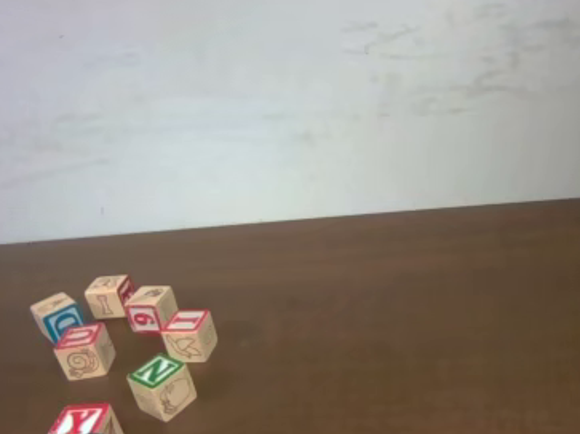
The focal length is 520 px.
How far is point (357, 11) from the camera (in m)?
0.526
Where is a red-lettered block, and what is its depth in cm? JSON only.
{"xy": [85, 418], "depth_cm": 31.8}
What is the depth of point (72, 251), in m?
0.621
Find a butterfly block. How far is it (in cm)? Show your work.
Location: (160, 382)
Edge pixels: (137, 405), (187, 371)
Size in pixels = √((187 − 137)² + (405 − 371)²) = 60 px
Real size ≈ 4.2 cm
Distance = focal length × real size / size in pixels = 520 × 4.2 / 60 = 36.4 cm
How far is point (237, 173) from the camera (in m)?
0.615
